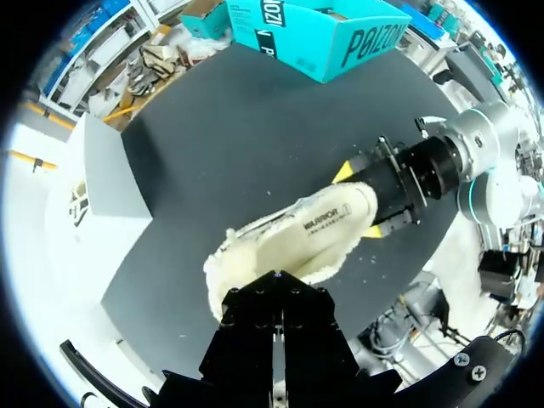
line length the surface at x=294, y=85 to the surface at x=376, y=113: 6.6 in.
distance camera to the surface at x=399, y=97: 10.9 in.
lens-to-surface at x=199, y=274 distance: 10.5 in.
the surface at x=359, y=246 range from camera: 10.2 in.
